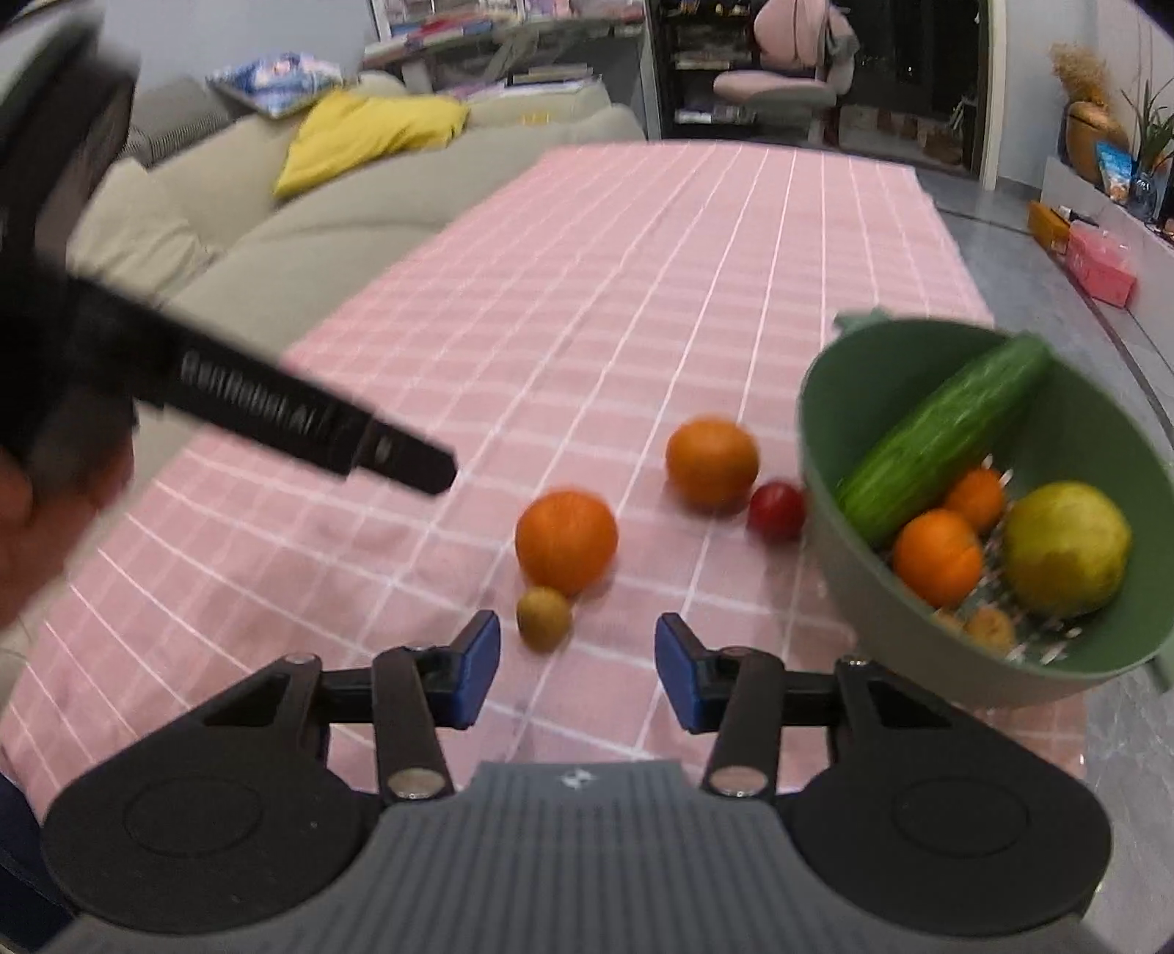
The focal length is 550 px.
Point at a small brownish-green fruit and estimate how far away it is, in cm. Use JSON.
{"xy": [545, 618], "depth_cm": 22.2}
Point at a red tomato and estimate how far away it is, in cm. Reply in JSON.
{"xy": [776, 511], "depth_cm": 24.1}
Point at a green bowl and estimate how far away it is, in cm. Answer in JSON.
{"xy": [830, 456], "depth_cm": 23.7}
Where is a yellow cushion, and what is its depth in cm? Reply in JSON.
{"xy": [367, 136], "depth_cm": 102.5}
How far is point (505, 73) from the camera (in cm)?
149.4
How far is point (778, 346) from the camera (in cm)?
36.1
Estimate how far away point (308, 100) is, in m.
1.042
